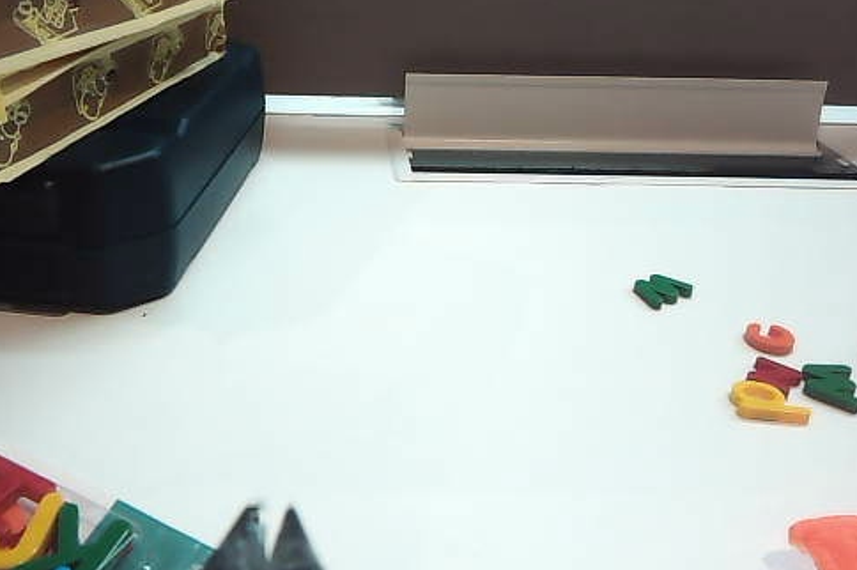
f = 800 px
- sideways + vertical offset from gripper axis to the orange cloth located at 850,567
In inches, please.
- Right: 7.1 inches / down: 6.2 inches
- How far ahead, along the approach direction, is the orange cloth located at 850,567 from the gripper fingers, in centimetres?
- 12.0 centimetres
